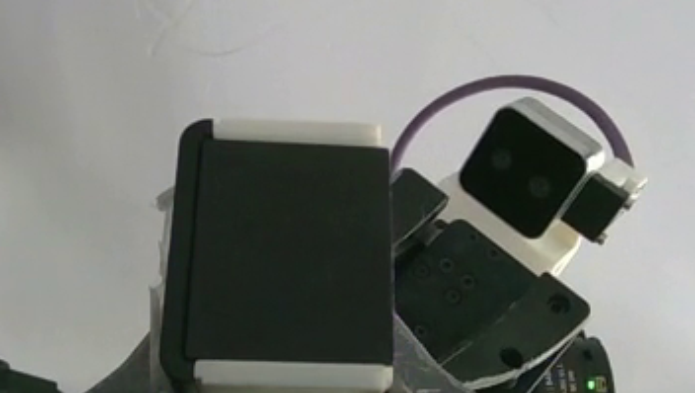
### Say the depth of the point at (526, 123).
33.5 centimetres.

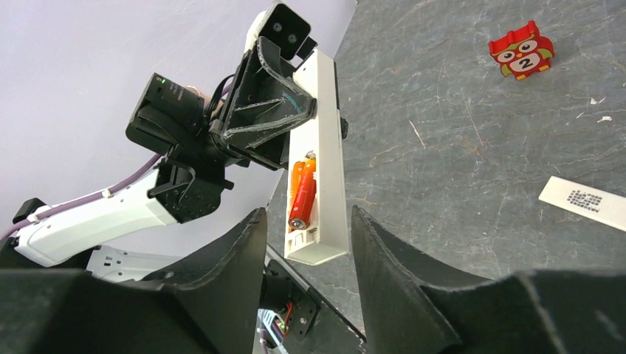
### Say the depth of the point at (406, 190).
49.2 centimetres.

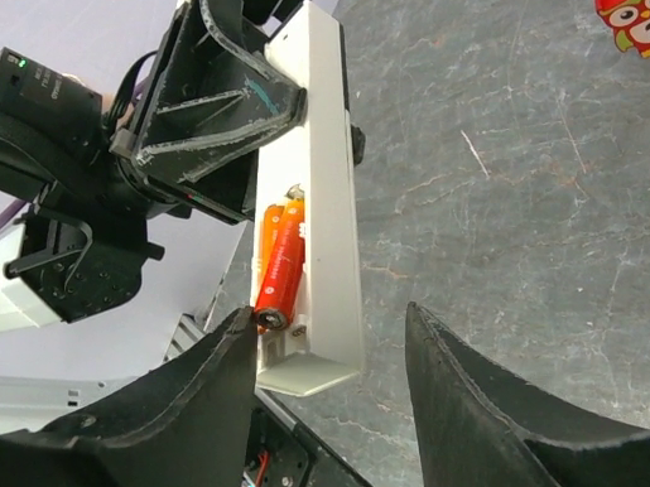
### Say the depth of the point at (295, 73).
20.2 centimetres.

